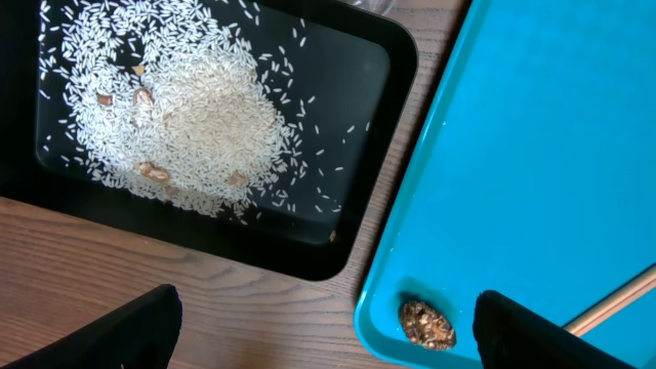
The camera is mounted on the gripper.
0.8 inches wide hole, the brown food scrap seen at (428, 329) pass or not
(yes/no) Answer: no
Looking at this photo, what's the depth of the teal tray seen at (523, 220)? Report lengths in inches. Digits only. Answer: 10.8
Distance, the teal tray seen at (523, 220) to the black tray seen at (359, 42)? Report lengths in inches. Digits only. Answer: 7.7
